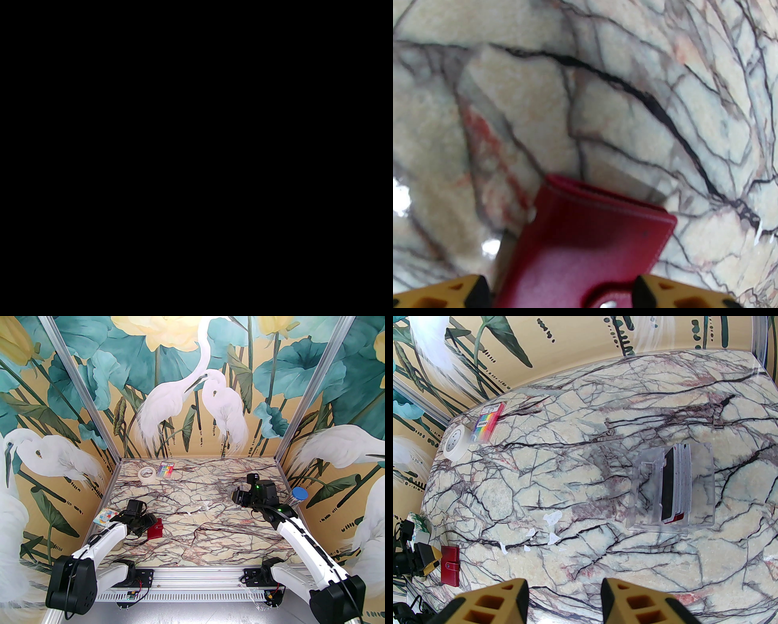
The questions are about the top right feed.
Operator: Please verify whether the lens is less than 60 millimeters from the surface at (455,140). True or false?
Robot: False.
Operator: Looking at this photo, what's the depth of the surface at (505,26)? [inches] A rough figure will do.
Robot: 3 inches.
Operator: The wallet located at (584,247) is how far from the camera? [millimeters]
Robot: 100 millimeters.
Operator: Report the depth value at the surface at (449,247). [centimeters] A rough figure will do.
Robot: 9 centimeters.
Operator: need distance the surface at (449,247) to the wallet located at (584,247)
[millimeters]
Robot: 56 millimeters.
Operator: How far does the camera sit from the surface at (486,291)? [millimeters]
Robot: 85 millimeters.
